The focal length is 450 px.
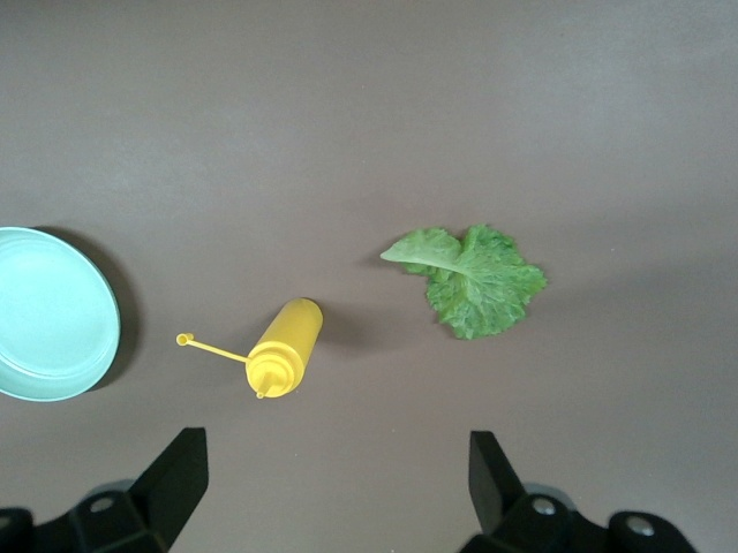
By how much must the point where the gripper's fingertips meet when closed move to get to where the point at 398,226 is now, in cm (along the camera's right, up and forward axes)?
(3.9, 11.5, 30.8)

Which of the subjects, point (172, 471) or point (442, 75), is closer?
point (172, 471)

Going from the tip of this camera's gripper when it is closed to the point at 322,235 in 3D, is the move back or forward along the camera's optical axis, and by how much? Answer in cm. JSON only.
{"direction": "forward", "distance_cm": 31.2}

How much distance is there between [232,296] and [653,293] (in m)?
0.46

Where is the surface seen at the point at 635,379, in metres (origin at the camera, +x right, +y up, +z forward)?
(0.299, -0.115, 0.500)

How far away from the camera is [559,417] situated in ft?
1.69

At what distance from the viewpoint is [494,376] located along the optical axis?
1.659 ft

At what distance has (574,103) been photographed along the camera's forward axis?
0.44 meters

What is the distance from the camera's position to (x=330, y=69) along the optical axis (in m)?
0.44

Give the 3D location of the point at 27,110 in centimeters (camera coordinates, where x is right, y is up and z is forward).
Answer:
(-35.7, 17.5, 45.8)

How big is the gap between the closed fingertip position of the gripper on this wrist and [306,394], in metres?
0.37

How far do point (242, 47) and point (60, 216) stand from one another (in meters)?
0.27

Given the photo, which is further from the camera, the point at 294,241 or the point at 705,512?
the point at 705,512

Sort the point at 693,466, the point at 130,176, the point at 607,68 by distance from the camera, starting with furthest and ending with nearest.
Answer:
the point at 693,466
the point at 130,176
the point at 607,68

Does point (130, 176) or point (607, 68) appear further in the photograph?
point (130, 176)

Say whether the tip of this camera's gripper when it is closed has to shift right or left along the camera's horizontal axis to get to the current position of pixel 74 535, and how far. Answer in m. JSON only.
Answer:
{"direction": "left", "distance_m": 0.054}

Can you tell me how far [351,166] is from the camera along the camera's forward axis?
45.9 cm

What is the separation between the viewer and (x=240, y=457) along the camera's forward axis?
21.26 inches

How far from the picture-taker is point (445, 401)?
0.51m

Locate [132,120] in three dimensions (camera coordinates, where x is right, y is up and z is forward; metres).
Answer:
(-0.247, 0.163, 0.456)

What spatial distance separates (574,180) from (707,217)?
145 millimetres

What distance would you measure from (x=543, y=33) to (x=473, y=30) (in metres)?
0.07

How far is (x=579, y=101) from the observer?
438mm

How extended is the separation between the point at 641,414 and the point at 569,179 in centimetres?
28.6

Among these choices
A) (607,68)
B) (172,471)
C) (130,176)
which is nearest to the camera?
(172,471)

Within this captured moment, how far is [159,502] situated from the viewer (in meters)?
0.12

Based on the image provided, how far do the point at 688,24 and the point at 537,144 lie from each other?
173 mm
